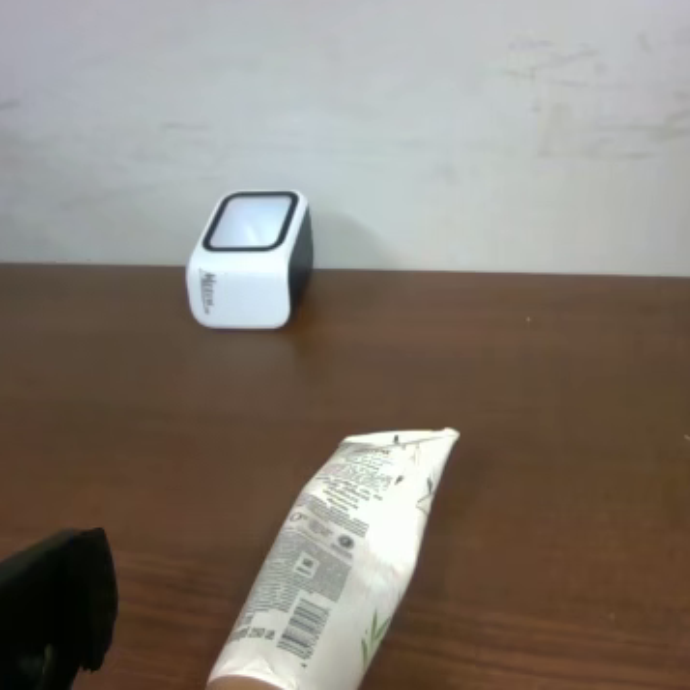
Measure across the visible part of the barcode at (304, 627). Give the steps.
Real size ≈ 2.0 cm
Opposite edges: (293, 652), (315, 605)
Apparent size = √((315 - 293)² + (652 - 605)²) = 52 px
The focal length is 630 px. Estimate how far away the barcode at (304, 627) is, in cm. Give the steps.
Distance from the camera = focal length · real size / apparent size = 630 · 2.0 / 52 = 24.2 cm
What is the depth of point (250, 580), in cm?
31.0
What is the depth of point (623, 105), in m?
0.533
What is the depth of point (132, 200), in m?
0.663
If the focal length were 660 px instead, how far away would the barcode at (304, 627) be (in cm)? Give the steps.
Distance from the camera = focal length · real size / apparent size = 660 · 2.0 / 52 = 25.4 cm
